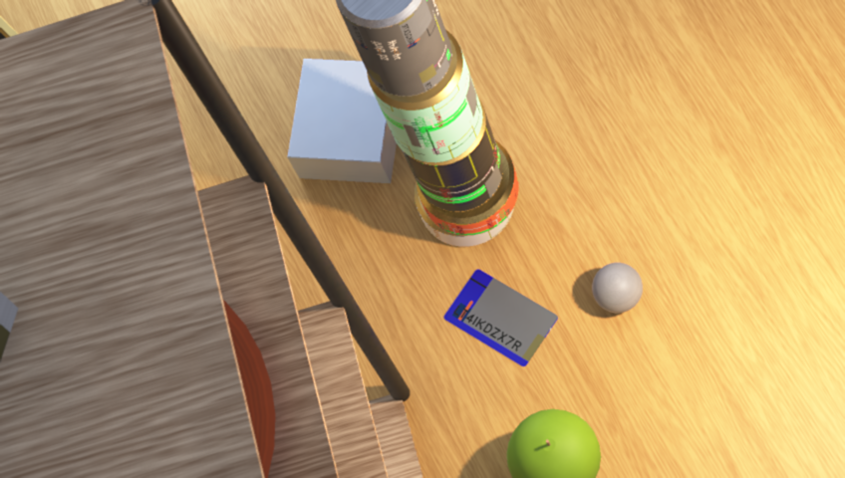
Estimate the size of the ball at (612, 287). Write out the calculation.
True size ≈ 4.2 cm
Opposite edges: (592, 287), (642, 287)
Size in the image = 642 - 592 = 50 px
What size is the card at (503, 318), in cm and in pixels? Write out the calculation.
True size ≈ 8.4 cm
Opposite edges: (460, 292), (541, 341)
Size in the image = sqrt((541 - 460)^2 + (341 - 292)^2) = 95 px
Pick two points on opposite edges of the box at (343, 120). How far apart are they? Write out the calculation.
True size ≈ 10.5 cm
Opposite edges: (340, 179), (347, 61)
Size in the image = sqrt((347 - 340)^2 + (179 - 61)^2) = 118 px
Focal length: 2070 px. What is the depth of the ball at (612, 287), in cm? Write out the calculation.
Depth = focal length * true size / size in the image = 2070 * 4.2 / 50 = 173.9 cm
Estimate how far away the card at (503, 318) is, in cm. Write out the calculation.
Depth = focal length * true size / size in the image = 2070 * 8.4 / 95 = 183.0 cm
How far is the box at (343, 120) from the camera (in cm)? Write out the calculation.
Depth = focal length * true size / size in the image = 2070 * 10.5 / 118 = 184.2 cm
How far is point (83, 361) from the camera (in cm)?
102.0
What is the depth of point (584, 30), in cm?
186.3
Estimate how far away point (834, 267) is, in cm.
174.3
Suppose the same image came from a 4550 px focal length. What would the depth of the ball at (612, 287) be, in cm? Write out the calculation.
Depth = focal length * true size / size in the image = 4550 * 4.2 / 50 = 382.2 cm
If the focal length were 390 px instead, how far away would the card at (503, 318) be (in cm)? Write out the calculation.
Depth = focal length * true size / size in the image = 390 * 8.4 / 95 = 34.5 cm
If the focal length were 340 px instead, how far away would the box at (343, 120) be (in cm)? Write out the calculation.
Depth = focal length * true size / size in the image = 340 * 10.5 / 118 = 30.3 cm
